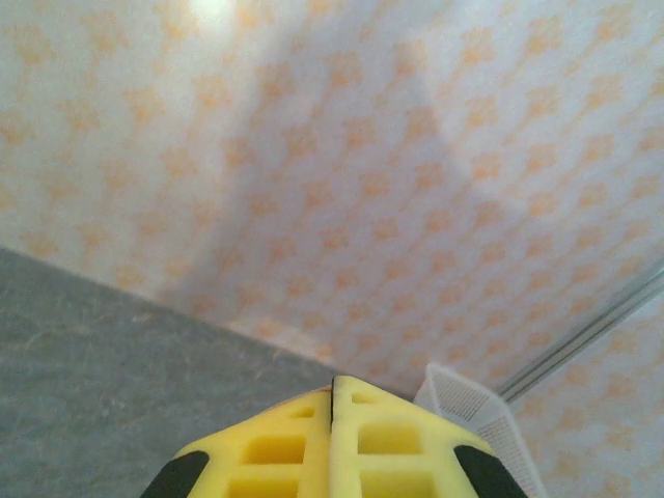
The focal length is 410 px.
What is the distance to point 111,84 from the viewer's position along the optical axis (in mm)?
546

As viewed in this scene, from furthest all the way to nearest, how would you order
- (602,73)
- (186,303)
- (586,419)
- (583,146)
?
1. (586,419)
2. (186,303)
3. (583,146)
4. (602,73)

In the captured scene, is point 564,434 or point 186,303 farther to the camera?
point 564,434

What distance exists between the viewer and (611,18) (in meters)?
0.56

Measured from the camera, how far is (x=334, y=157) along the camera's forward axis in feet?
2.09

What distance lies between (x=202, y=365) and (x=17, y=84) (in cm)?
50.0

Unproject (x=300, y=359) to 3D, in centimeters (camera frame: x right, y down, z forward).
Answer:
(-5.7, 23.3, 86.9)

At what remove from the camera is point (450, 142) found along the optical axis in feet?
2.10

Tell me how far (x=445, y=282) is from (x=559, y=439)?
450 millimetres

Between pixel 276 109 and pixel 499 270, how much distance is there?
0.53m

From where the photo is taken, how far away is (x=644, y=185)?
0.72 metres

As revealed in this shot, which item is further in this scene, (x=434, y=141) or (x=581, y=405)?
(x=581, y=405)

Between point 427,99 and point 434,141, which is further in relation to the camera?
point 434,141

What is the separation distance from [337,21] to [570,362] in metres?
0.88

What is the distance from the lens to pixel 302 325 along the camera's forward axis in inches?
32.99

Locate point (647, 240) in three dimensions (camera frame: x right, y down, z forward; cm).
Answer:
(62.7, -1.9, 78.9)

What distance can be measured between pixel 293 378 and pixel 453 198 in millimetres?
464

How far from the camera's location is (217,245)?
2.329 feet

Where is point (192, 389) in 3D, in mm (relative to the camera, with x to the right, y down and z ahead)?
(-223, 231, 674)

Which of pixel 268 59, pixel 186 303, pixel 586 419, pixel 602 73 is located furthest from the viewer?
pixel 586 419

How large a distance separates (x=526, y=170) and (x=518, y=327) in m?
0.39

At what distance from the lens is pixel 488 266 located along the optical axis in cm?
79.6

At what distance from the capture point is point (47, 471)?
1.593ft
